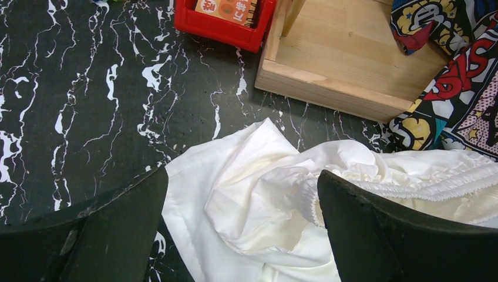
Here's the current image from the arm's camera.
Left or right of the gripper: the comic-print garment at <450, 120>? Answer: right
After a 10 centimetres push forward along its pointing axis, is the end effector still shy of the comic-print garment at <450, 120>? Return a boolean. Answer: true
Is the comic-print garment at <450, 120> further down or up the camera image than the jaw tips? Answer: up
